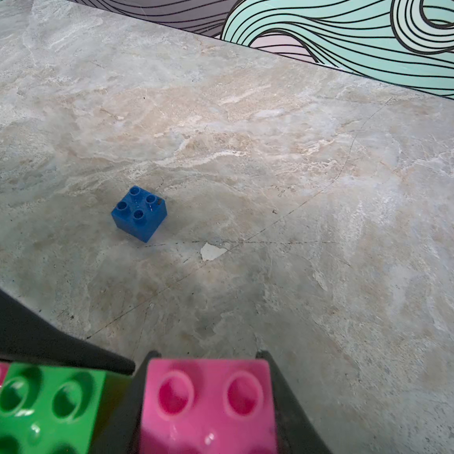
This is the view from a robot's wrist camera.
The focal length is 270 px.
[request] Scanning sideways across the image, starting from which edge, right or left, would the green lego brick at x=54, y=407 turn up later?
[reply] right
[request] Reading the image from its left edge, does the blue brick at x=138, y=214 come later than the pink brick at x=209, y=400?
[reply] no
[request] In the camera view, does sliding the green lego brick at x=54, y=407 toward the pink brick at x=209, y=400 mean moving it right or left?
[reply] right
[request] With depth measured from the camera, does `depth(the pink brick at x=209, y=400) < depth(the blue brick at x=138, y=214)` hold?
[reply] yes
[request] First claim: the blue brick at x=138, y=214 is not nearer the camera than the green lego brick at x=54, y=407. Second claim: the green lego brick at x=54, y=407 is not nearer the camera than the blue brick at x=138, y=214. Which is accurate, the first claim or the second claim?
[reply] the first claim
